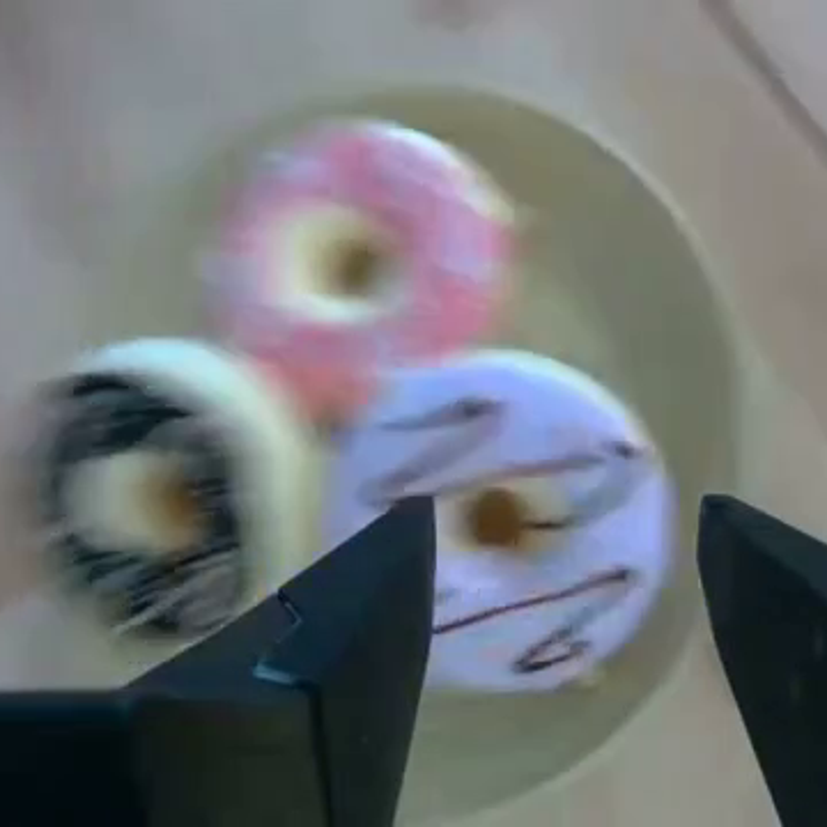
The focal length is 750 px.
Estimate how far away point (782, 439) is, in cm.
20.1
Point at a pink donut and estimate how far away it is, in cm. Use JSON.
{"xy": [368, 230], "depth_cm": 20.2}
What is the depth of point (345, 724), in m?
0.064
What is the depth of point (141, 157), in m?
0.254
